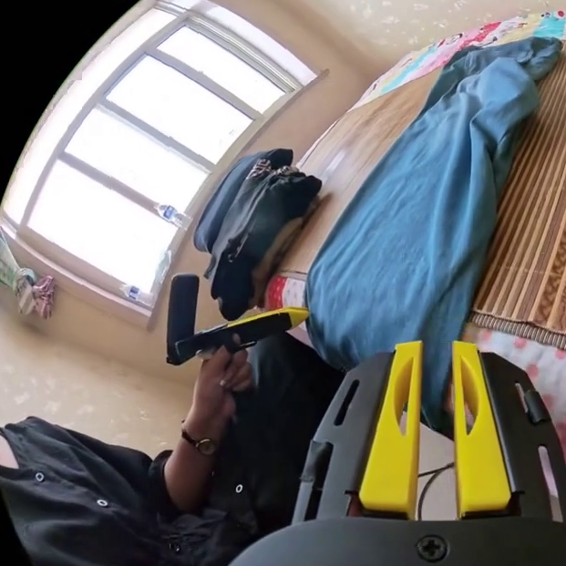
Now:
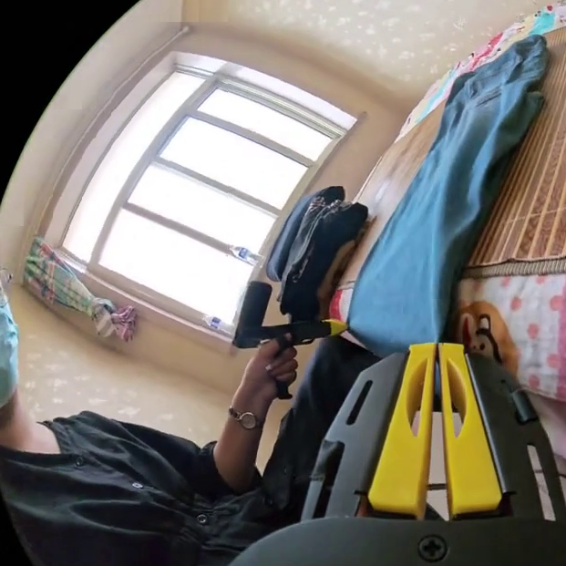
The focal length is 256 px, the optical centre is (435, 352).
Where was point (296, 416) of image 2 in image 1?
[240, 425]
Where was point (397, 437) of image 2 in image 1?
moved
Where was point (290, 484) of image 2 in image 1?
[251, 505]
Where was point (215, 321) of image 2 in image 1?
[133, 291]
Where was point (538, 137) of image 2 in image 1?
[552, 169]
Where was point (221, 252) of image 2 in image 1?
[147, 211]
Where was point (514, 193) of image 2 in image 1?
[527, 234]
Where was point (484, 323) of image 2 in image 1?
hidden
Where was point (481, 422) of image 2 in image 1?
moved
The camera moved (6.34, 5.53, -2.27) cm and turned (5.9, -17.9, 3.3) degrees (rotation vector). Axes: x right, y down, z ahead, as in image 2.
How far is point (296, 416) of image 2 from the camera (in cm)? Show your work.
Same point in image 1: (240, 425)
Lens distortion: too large to triangulate
Estimated depth: about 42.7 cm
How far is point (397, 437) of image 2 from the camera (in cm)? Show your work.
Same point in image 1: it moved, so can't triangulate
Estimated depth: about 7.5 cm
